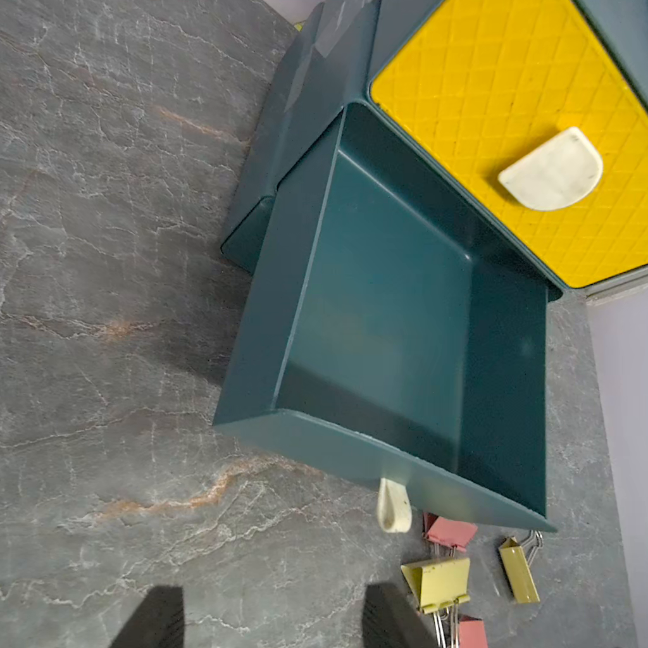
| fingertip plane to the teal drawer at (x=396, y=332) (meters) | 0.198 |
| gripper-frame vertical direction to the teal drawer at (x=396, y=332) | down |
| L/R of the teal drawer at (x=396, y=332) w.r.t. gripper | right |
